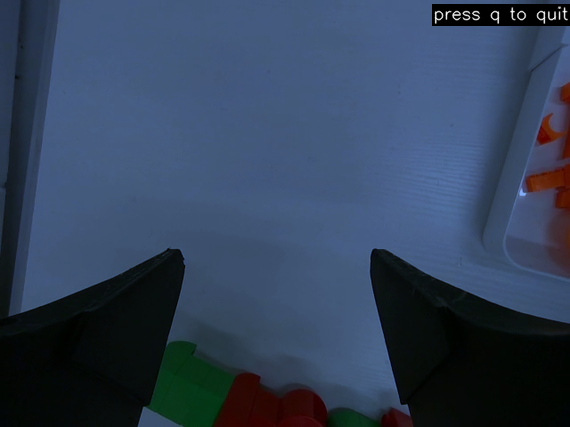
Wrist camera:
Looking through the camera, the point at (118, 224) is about 302 millimetres away.
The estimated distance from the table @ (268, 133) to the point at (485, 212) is 170 millimetres.
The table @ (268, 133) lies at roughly 275 millimetres from the camera.
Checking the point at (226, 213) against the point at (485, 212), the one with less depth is the point at (485, 212).
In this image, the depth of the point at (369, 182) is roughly 260 millimetres.
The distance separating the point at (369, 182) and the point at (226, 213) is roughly 115 millimetres.
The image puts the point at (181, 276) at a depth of 153 millimetres.
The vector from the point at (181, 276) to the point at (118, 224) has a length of 180 millimetres.
